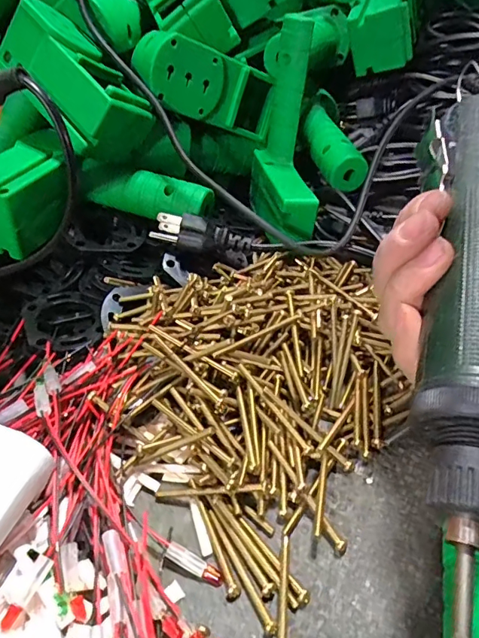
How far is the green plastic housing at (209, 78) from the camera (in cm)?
37.7
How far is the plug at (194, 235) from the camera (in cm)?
33.1
